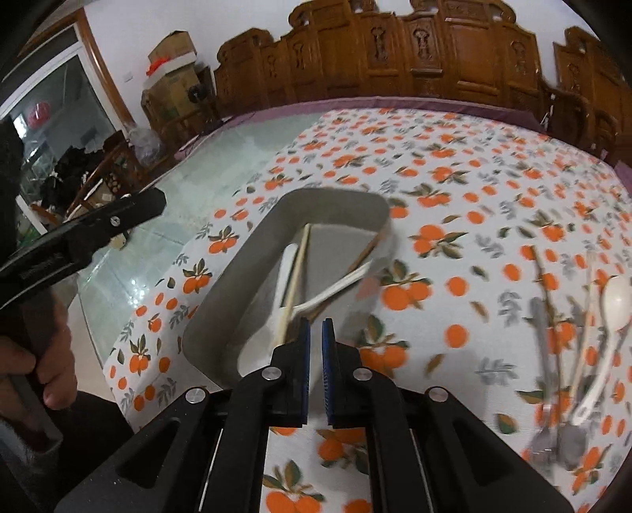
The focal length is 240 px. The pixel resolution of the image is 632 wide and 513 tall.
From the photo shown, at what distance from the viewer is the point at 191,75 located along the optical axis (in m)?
1.29

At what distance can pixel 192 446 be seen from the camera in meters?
0.05

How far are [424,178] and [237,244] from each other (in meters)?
0.27

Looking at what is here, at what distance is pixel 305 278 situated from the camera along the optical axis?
24.7 centimetres

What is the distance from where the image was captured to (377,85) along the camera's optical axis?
951 millimetres

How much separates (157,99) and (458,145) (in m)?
2.07

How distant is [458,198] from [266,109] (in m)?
1.57

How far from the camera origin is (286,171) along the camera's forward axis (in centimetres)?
41.2

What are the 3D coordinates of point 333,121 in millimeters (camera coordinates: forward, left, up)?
(531, -46, 362)

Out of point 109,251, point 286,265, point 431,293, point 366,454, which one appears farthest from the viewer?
point 109,251

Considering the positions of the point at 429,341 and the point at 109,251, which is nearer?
the point at 429,341

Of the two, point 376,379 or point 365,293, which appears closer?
point 376,379

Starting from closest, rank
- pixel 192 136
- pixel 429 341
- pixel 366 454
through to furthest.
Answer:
pixel 366 454, pixel 429 341, pixel 192 136

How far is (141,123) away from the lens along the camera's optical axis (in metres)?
1.41

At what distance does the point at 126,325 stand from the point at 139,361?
0.08m

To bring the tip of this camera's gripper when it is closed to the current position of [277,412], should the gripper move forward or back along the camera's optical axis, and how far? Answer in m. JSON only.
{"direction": "back", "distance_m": 0.063}

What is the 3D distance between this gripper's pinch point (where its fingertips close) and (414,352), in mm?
95

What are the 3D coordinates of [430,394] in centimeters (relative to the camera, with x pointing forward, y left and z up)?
(6.5, -3.8, -4.2)

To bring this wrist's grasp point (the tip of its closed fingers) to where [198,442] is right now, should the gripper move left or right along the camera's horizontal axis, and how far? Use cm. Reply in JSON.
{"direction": "left", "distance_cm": 3.4}

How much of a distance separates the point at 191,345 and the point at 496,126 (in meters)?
0.67

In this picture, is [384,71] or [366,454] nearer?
[366,454]

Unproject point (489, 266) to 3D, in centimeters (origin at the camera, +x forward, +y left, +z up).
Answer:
(19.5, -17.2, 0.0)

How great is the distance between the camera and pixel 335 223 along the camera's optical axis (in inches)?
10.94

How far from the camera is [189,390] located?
2.58 inches

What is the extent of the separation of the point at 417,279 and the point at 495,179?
8.77 inches

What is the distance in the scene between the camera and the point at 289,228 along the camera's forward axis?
0.28m

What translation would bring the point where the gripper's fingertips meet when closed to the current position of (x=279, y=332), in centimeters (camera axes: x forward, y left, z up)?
(6.3, 3.0, -1.8)
